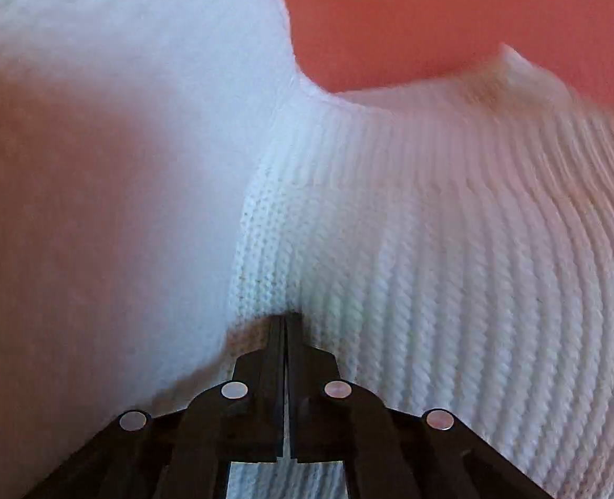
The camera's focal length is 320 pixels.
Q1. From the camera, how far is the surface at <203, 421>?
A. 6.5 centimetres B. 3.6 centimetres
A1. A

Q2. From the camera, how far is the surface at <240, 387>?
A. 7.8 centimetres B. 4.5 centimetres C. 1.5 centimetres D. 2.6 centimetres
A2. A

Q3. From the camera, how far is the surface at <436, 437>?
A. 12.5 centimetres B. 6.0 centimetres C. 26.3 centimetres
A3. B

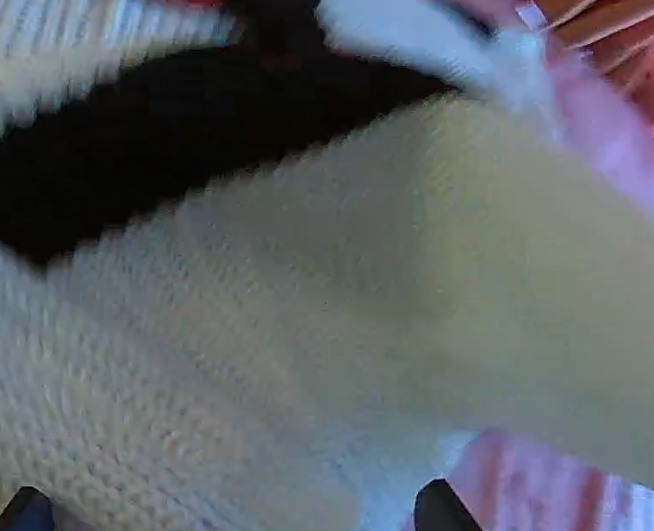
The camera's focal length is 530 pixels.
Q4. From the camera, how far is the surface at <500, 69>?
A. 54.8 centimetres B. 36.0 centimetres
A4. B

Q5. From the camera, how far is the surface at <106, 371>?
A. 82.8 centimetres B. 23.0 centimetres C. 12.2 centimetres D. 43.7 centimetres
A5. C

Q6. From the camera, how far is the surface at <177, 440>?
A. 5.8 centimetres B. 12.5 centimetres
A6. B

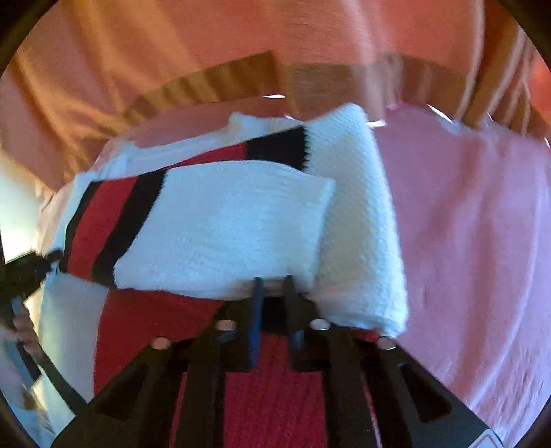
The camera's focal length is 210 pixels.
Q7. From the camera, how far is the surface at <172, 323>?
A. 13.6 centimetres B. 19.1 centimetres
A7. A

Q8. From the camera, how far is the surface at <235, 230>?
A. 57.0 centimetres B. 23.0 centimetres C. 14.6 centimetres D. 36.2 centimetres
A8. C

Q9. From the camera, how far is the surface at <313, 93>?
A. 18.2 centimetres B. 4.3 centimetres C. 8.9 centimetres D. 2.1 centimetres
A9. A

